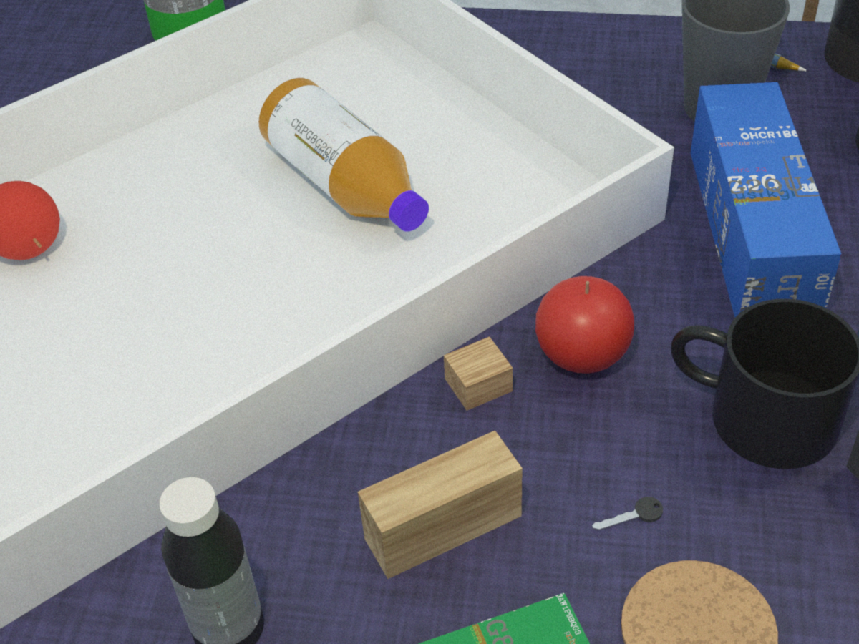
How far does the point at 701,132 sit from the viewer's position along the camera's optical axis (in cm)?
101.0

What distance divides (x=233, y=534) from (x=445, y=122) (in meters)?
0.521

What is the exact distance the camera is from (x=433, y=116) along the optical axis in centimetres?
110.5

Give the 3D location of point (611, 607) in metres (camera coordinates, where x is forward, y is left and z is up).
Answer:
(0.762, -0.113, -0.177)

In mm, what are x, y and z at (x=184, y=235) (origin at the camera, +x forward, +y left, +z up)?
(1010, 202, 72)

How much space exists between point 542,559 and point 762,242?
0.280 metres

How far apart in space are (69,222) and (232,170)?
0.144 metres

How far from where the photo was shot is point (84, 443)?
86.5 cm

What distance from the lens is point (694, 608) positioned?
29.68 inches

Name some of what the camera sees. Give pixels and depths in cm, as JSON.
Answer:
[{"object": "cup", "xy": [729, 49], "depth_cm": 100.7}]

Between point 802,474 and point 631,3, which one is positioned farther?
point 631,3

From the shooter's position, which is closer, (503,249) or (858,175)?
(503,249)

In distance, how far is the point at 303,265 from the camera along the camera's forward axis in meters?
0.979

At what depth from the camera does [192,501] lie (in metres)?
0.665

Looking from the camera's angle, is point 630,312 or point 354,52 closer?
point 630,312

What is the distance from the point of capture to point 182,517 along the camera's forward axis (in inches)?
25.89

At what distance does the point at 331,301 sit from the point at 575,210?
0.657 feet

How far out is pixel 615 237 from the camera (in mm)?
969
